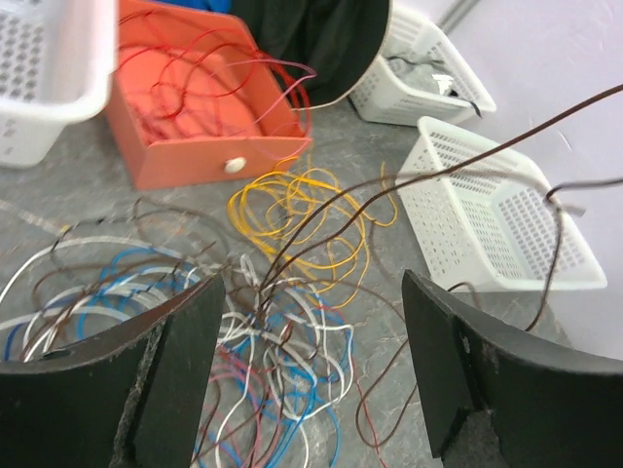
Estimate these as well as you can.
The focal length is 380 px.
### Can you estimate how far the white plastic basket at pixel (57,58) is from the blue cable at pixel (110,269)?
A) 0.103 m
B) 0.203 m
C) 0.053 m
B)

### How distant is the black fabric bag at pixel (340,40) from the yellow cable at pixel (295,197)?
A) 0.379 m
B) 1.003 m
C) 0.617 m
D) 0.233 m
D)

